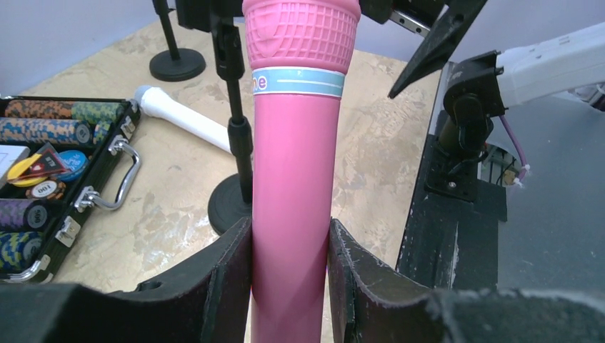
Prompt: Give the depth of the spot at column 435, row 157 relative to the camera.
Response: I'd say 0.470m.

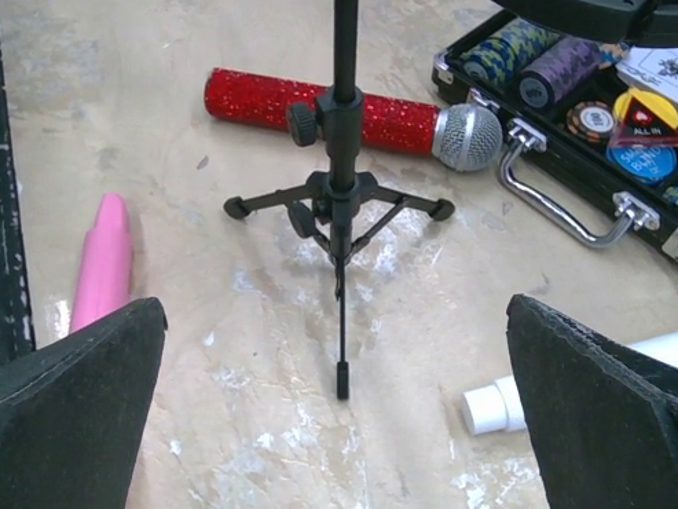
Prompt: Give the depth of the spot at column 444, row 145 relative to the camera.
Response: I'd say 0.438m.

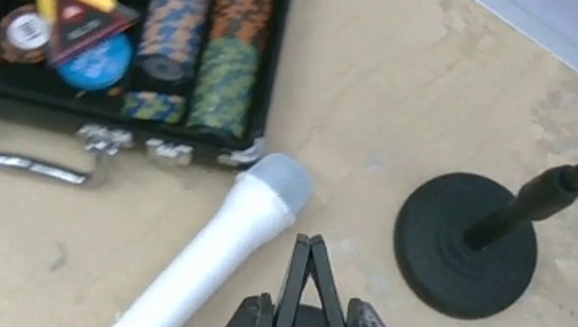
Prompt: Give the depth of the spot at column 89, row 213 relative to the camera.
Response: I'd say 0.479m.

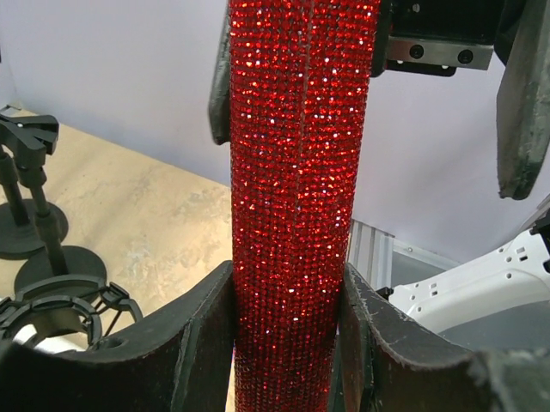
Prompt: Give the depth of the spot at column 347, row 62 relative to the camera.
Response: I'd say 0.089m.

